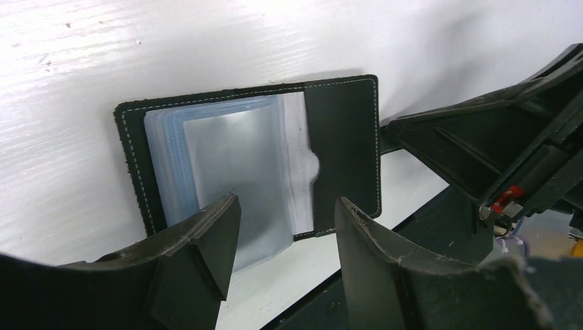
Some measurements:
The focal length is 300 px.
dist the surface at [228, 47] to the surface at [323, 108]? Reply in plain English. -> That's roughly 6.8 centimeters.
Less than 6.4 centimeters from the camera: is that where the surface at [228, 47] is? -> nope
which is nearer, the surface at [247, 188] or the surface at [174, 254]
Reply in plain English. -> The surface at [174, 254] is nearer the lens.
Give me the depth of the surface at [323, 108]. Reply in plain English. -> Roughly 18.9 centimeters.
